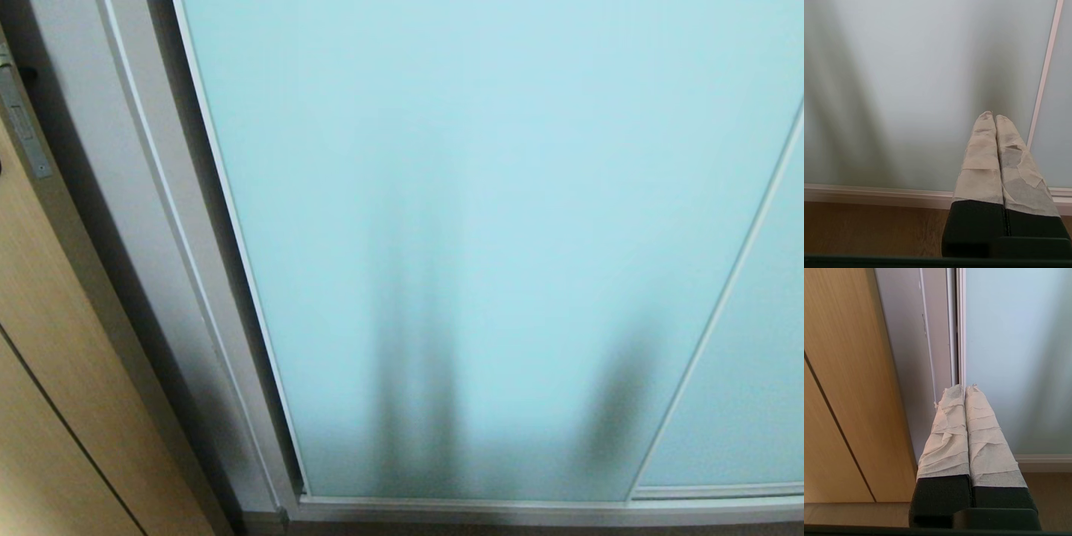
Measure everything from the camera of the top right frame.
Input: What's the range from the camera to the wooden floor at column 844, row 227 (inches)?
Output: 34.9
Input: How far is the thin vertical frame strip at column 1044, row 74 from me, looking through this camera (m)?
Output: 0.517
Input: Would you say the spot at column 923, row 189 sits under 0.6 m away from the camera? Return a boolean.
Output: false
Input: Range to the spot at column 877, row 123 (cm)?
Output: 70.4
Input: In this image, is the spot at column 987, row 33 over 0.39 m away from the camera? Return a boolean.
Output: true
